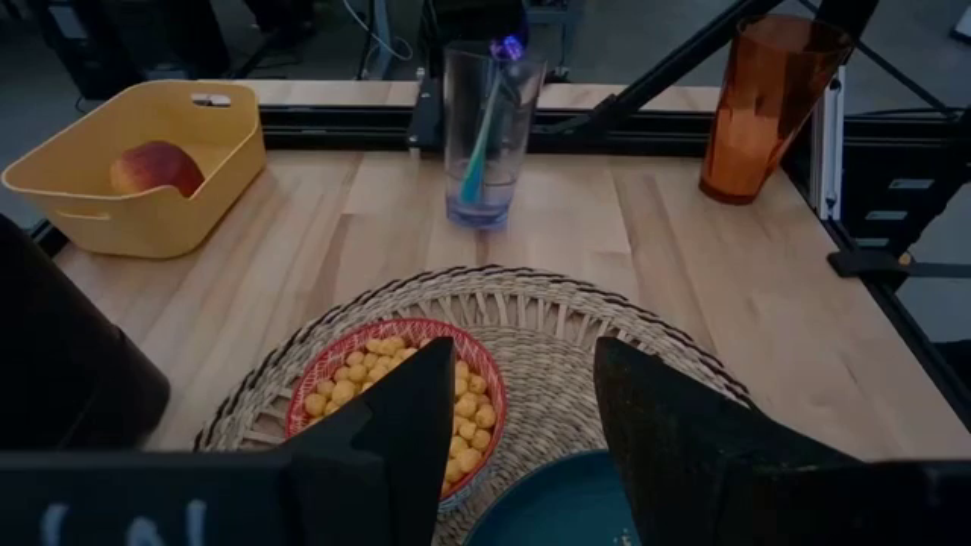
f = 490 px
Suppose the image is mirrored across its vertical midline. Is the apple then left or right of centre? right
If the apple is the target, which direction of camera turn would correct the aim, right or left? left
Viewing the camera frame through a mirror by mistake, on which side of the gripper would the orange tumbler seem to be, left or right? left
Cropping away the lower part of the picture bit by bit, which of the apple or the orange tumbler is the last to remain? the orange tumbler
